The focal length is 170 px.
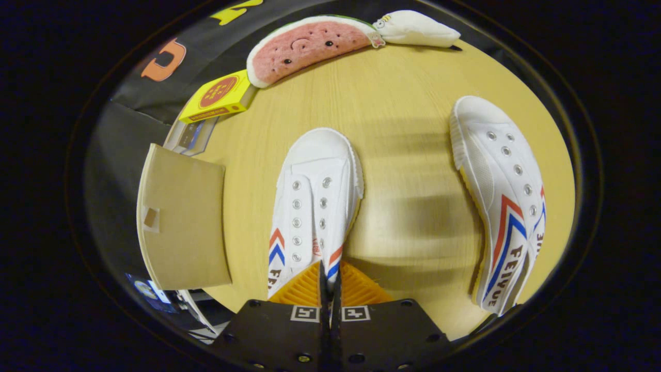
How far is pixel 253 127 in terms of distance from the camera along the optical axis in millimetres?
276

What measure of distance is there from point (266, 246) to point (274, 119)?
23.9 centimetres

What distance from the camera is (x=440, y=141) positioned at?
14.7cm

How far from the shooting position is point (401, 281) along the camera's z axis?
0.14 metres

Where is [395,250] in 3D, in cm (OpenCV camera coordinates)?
(5.9, 6.9, 14.6)

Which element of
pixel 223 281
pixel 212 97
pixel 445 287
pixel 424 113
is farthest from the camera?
pixel 212 97

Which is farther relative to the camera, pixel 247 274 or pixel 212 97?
pixel 212 97

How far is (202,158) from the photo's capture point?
0.36 meters

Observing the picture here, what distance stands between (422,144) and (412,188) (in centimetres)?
5.7

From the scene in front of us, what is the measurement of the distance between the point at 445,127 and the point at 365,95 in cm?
12.2

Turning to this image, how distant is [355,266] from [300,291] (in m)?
0.08

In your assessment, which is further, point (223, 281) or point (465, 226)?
point (223, 281)

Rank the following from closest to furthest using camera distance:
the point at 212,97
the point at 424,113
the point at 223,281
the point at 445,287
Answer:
the point at 445,287 < the point at 424,113 < the point at 223,281 < the point at 212,97

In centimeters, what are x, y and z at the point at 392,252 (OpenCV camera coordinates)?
(5.6, 7.2, 14.7)

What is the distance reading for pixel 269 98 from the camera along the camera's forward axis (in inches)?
11.31

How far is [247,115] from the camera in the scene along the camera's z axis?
30.3 centimetres

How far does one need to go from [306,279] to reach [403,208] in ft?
0.37

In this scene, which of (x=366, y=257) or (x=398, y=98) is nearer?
(x=366, y=257)

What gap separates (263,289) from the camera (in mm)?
193

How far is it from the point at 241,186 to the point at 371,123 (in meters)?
0.22

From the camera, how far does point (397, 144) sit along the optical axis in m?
0.17

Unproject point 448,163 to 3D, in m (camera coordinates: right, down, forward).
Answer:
(0.116, -0.031, 0.140)

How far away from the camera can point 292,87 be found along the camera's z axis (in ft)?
0.89
